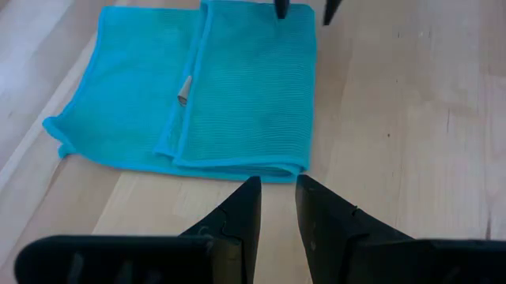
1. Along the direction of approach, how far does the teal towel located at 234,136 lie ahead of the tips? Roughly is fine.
Roughly 8 cm.
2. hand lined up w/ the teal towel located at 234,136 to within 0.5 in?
No.
